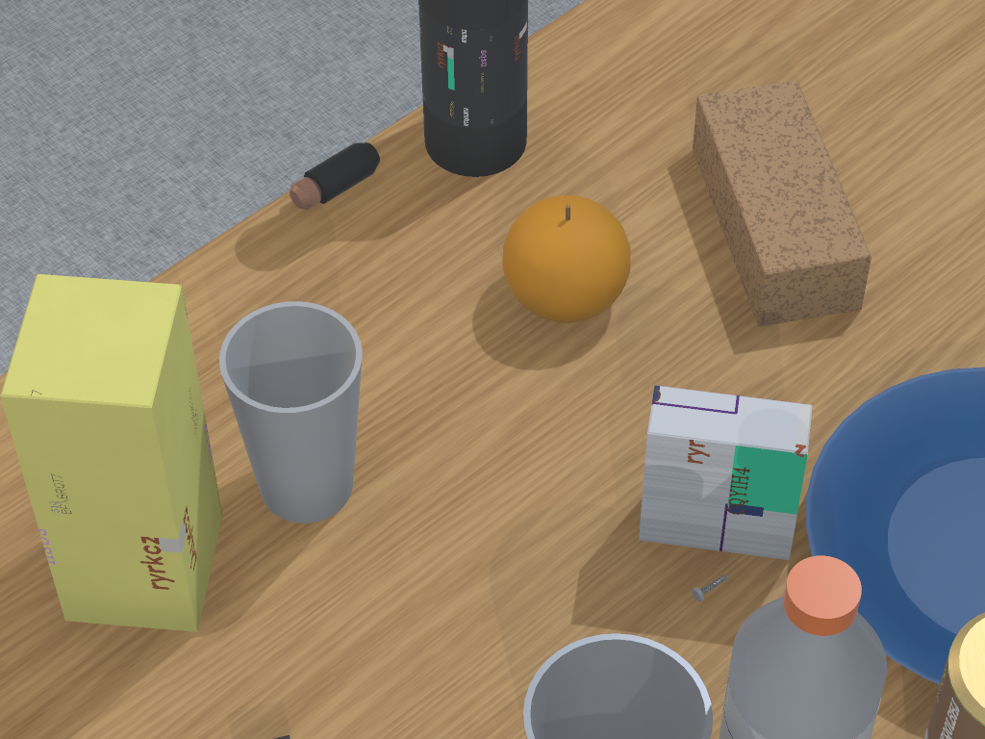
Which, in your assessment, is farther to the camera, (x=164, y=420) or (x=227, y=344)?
(x=227, y=344)

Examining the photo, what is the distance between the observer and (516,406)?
3.930ft

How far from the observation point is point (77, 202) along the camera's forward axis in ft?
7.95

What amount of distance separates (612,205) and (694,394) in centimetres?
22.9

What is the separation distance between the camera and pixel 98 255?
7.794 ft

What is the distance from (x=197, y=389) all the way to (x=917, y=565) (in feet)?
1.21

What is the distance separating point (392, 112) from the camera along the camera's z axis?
8.217 ft

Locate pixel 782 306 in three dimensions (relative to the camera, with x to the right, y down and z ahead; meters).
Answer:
(0.157, -0.034, 1.220)

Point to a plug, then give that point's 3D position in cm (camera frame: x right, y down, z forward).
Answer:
[335,175], at (-8.9, -11.0, 127.7)

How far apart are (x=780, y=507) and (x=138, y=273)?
1.37m

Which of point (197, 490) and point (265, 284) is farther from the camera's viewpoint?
point (265, 284)

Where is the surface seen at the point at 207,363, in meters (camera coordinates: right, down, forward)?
(-0.154, -0.003, 1.217)

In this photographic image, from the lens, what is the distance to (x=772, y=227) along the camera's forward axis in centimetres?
121.5

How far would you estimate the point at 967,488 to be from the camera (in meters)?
1.16

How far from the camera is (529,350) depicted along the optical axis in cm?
122.1

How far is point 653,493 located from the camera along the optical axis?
1.11 metres

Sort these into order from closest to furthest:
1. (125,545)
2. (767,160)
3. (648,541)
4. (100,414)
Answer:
(100,414)
(125,545)
(648,541)
(767,160)

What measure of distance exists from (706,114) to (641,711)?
0.39 metres
